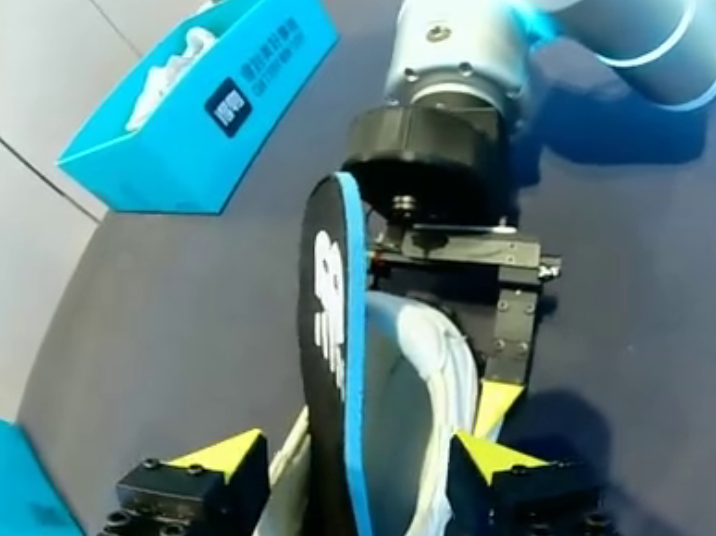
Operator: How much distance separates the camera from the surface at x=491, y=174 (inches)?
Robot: Depth: 6.6 in.
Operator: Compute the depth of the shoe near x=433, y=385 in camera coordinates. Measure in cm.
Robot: 15.4 cm from the camera.
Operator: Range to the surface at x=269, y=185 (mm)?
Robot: Close to 414 mm.
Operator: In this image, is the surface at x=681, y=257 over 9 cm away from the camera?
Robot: yes
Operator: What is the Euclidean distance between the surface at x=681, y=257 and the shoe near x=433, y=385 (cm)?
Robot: 21.7 cm or so.
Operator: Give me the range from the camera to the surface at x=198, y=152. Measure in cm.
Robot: It's 38.3 cm away.
